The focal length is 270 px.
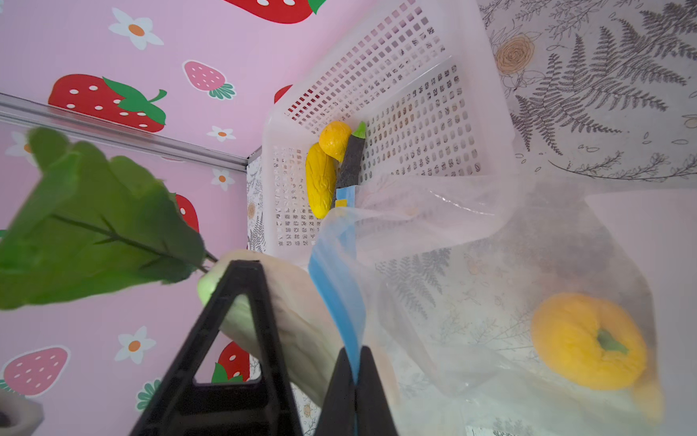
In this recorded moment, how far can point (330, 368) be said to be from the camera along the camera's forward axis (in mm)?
130

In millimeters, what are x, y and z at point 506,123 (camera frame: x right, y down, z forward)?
(118, -66, 194)

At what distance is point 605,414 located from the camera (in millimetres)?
216

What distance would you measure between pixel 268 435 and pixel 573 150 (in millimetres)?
313

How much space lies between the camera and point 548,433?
24.3 centimetres

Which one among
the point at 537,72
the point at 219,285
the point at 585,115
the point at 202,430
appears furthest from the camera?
the point at 537,72

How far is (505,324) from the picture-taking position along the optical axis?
27.5 centimetres

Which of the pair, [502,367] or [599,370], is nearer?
[599,370]

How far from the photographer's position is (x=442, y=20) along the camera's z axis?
28.8 cm

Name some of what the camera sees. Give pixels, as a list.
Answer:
- blue zipper (343, 309)

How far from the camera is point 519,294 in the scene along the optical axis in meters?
0.269

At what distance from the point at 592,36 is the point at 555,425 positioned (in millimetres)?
339

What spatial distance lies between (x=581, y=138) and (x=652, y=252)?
0.105 metres

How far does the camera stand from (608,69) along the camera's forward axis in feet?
0.759

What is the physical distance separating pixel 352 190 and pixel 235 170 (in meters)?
0.507

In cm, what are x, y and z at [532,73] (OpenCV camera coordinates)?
(19.6, -14.4, 27.4)

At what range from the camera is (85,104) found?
0.527 meters
